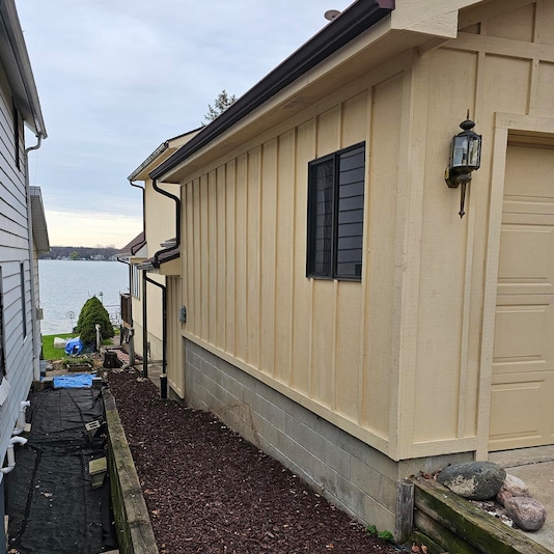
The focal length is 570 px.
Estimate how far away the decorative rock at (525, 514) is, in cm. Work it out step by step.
Endpoints: (505, 512), (546, 512)
Real size ≈ 25.3 cm
Size in the image = 546 - 505 = 41 px
Distance = focal length × real size / size in the image = 570 × 25.3 / 41 = 351.7 cm
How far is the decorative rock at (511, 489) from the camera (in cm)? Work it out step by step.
Endpoints: (515, 476), (503, 505)
Real size ≈ 21.2 cm
Size in the image = √((515 - 503)² + (505 - 476)²) = 31 px
Distance = focal length × real size / size in the image = 570 × 21.2 / 31 = 389.8 cm
